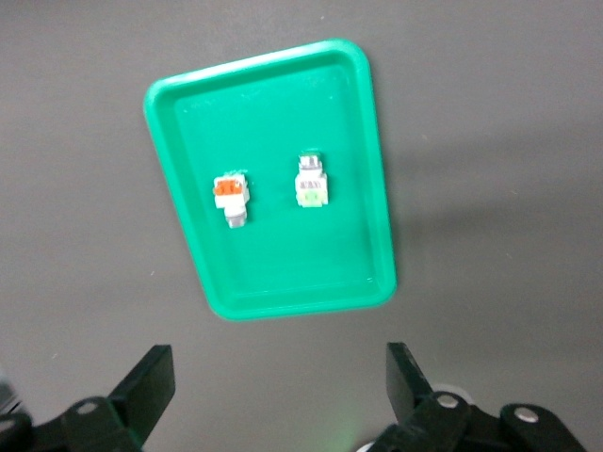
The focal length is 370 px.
### Depth reading at pixel (431,216)?
approximately 46.7 cm

### Can you tell how far pixel (468,423) is from the camera?
approximately 9.8 cm

### I'm wondering how far pixel (8,182) is from pixel (431,216).
approximately 58.5 cm

### Give the depth of pixel (75,118) relative to the camera.
approximately 46.7 cm

### depth from camera for pixel (324,56)
approximately 39.4 cm

### Camera distance of pixel (350,157)?
approximately 45.0 cm

